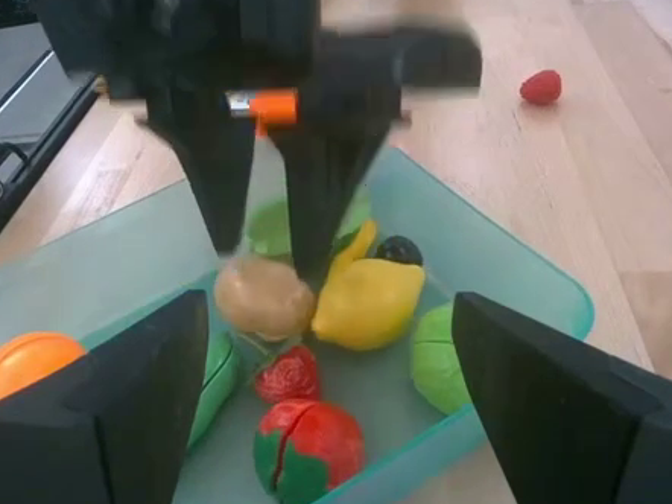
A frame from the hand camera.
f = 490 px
* **the tan potato breadth:** 5 cm
* **the tan potato z-depth:** 25 cm
* **the small dark bumpy berry range from camera:** 27 cm
* **the tan potato at pixel [266, 300]–the small dark bumpy berry at pixel [399, 248] distance:** 8 cm
